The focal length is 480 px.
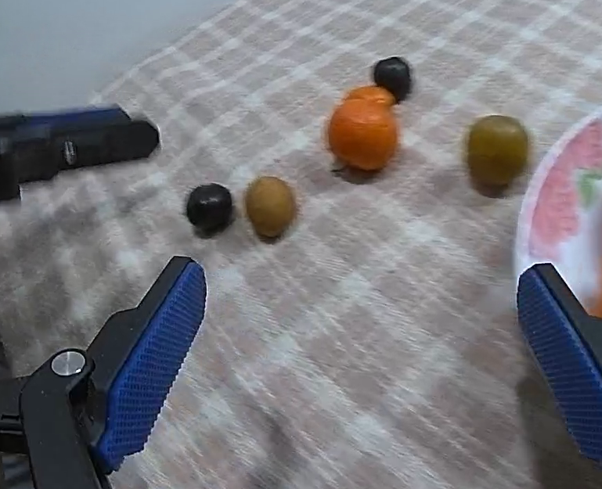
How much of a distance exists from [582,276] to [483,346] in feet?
0.15

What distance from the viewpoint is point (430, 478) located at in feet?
0.49

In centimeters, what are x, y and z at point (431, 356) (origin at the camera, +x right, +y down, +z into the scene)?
(4.8, 4.4, 17.6)

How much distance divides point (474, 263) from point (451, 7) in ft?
0.70

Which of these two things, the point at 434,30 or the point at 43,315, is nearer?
the point at 43,315

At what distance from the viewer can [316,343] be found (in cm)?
19.5

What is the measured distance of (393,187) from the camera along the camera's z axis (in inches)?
9.10

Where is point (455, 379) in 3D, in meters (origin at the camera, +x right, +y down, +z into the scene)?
(0.055, 0.052, 0.167)

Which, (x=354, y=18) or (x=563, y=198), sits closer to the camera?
(x=563, y=198)

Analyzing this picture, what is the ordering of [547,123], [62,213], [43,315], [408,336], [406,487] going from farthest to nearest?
[62,213]
[43,315]
[547,123]
[408,336]
[406,487]

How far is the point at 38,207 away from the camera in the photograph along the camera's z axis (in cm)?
30.5

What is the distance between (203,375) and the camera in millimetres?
200

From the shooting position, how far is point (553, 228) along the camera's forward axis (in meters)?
0.16

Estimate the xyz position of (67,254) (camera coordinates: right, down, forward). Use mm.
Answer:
(-141, 12, 268)

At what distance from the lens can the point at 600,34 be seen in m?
0.24

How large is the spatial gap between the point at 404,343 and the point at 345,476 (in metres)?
0.06

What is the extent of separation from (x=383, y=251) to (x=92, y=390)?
5.99 inches

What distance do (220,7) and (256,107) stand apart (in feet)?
0.61

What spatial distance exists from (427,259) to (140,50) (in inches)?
13.05

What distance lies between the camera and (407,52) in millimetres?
290

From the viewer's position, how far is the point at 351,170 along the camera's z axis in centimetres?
24.7

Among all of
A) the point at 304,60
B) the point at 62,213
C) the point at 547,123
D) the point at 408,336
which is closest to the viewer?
the point at 408,336

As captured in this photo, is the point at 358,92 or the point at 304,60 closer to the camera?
the point at 358,92
